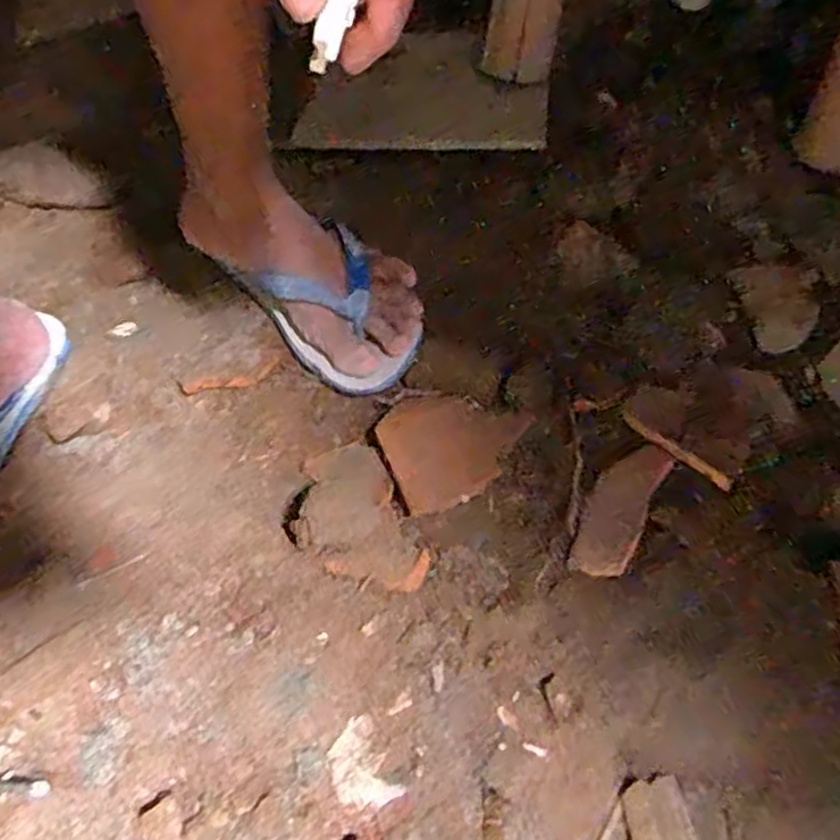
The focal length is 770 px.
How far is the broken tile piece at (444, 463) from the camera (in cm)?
53.8
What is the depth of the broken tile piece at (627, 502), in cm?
51.1
